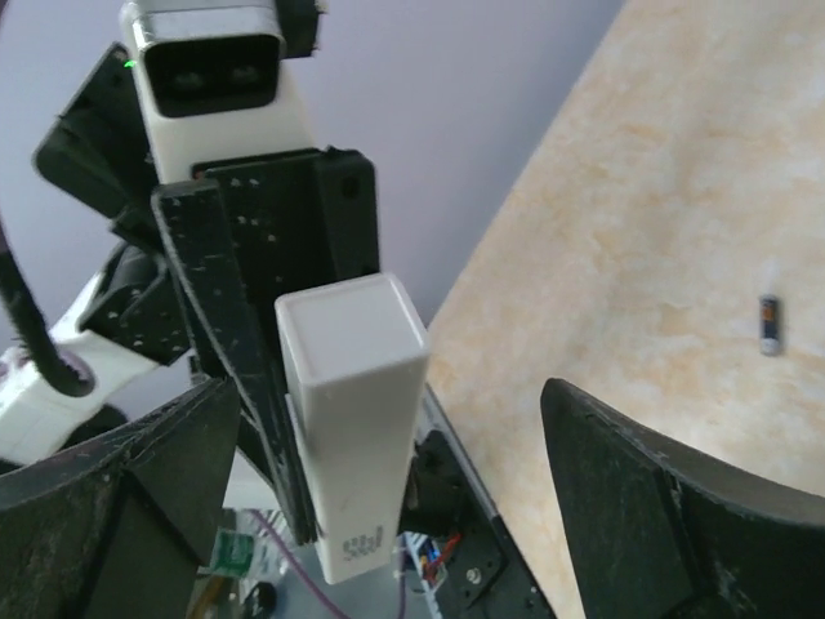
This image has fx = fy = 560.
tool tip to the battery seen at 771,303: 13.6 in
